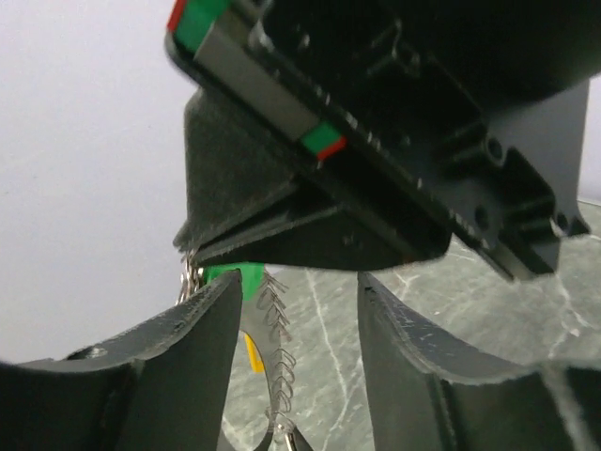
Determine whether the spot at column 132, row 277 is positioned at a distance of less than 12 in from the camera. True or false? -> False
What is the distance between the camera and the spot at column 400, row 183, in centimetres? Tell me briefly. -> The spot at column 400, row 183 sits 6.3 cm from the camera.
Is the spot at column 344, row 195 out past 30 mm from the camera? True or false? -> True
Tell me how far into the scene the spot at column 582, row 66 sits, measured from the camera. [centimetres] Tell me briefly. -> The spot at column 582, row 66 lies at roughly 6.0 cm from the camera.
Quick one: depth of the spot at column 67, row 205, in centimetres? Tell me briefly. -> Along the camera's viewing axis, the spot at column 67, row 205 is 54.4 cm out.
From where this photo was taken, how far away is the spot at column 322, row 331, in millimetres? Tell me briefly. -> From the lens, the spot at column 322, row 331 is about 500 mm away.
